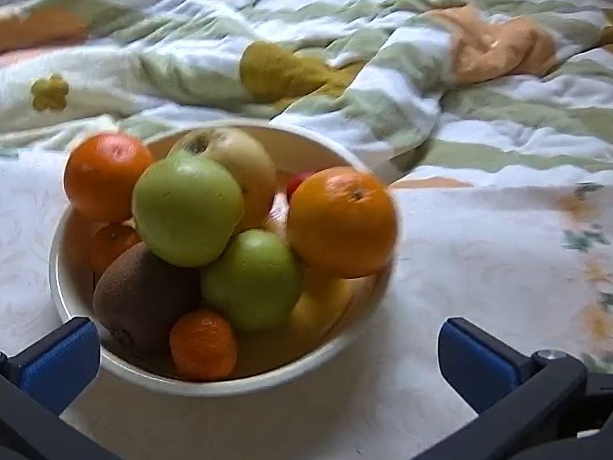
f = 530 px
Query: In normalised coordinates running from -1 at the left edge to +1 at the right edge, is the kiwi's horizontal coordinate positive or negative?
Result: negative
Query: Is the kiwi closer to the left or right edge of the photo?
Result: left
